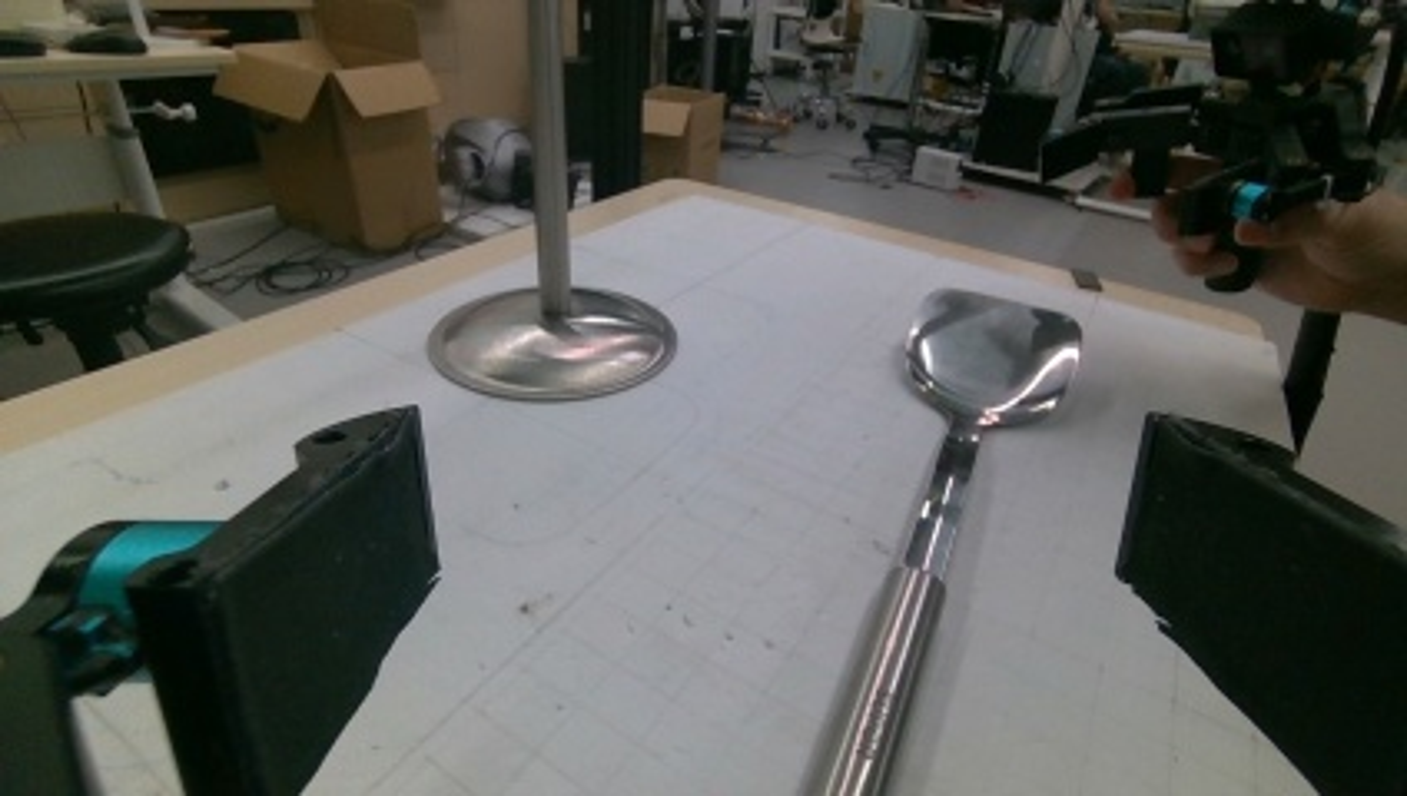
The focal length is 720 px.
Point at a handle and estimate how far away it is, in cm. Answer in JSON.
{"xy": [857, 747], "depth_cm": 21.9}
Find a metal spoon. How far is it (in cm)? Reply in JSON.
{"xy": [990, 349], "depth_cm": 43.8}
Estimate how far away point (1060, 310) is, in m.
0.558
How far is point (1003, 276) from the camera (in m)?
0.616
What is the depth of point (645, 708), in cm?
22.8
